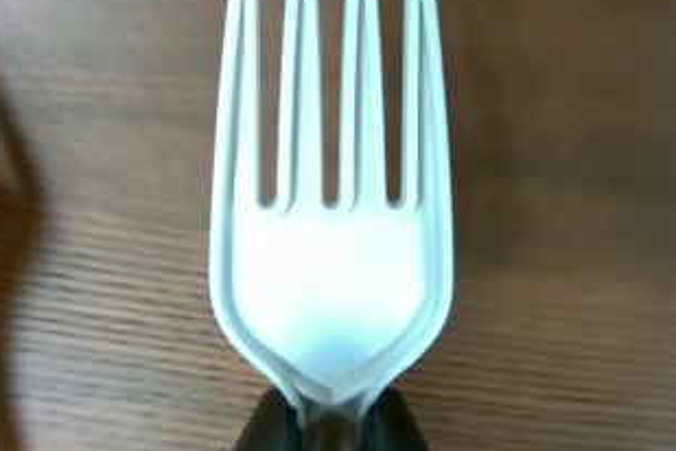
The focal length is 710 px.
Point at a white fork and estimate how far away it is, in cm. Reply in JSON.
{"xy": [285, 259], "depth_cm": 11.1}
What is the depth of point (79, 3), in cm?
11.3
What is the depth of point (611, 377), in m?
0.128
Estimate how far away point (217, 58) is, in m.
0.115
